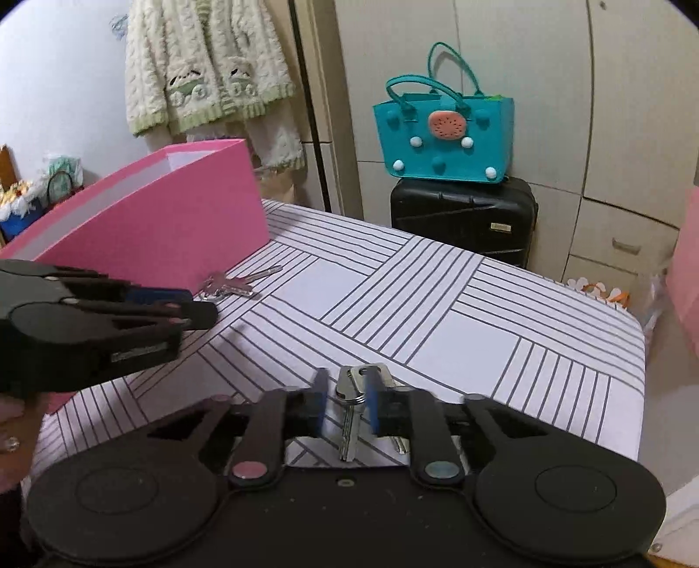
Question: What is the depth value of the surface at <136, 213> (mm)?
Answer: Approximately 202 millimetres.

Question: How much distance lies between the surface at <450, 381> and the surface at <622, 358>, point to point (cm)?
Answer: Approximately 13.2 centimetres.

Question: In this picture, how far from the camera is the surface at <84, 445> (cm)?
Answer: Approximately 15.8 centimetres.

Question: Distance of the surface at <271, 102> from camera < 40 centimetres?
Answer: No.

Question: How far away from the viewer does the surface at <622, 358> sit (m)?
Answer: Approximately 0.162 metres.

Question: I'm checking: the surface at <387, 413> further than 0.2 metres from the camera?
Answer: No.

